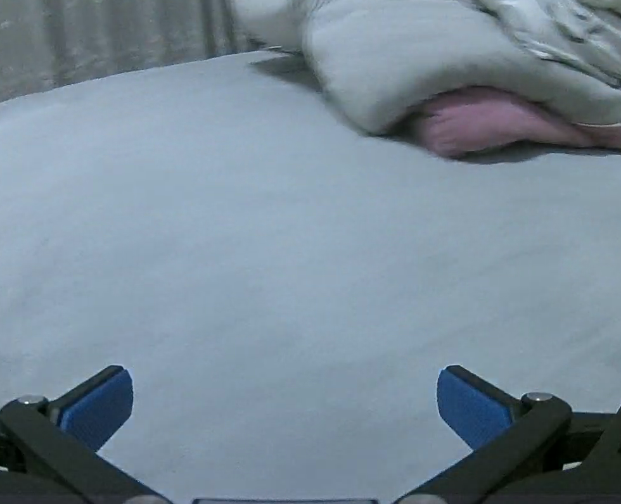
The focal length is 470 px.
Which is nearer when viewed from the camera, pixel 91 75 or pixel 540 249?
pixel 540 249

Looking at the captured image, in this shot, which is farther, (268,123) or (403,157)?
(268,123)

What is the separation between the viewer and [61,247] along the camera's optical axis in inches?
17.09

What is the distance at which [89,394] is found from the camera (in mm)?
105

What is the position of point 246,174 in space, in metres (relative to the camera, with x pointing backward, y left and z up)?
(-0.569, 0.078, 0.095)

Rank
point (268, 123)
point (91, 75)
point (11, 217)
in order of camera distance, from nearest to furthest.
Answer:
point (11, 217)
point (268, 123)
point (91, 75)

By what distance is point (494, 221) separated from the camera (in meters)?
0.45

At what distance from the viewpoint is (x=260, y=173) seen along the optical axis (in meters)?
0.57

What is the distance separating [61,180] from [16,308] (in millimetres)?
298

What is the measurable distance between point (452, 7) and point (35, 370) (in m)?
0.67

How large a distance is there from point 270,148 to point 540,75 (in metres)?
0.39

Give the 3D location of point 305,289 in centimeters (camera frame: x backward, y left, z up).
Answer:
(-37.0, 0.4, -2.9)

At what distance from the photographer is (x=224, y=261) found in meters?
0.41

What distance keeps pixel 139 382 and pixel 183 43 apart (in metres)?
2.23

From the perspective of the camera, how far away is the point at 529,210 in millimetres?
465

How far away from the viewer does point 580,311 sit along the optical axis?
0.33 meters

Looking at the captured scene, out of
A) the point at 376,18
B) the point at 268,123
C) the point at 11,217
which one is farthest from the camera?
the point at 268,123

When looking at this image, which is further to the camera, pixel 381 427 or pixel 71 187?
pixel 71 187

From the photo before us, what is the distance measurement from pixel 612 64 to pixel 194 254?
2.206 ft

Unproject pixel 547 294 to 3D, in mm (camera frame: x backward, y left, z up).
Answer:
(-346, -192, -33)

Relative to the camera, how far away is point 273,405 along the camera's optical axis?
0.895ft

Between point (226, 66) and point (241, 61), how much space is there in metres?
0.06

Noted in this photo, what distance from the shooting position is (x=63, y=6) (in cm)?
183.0
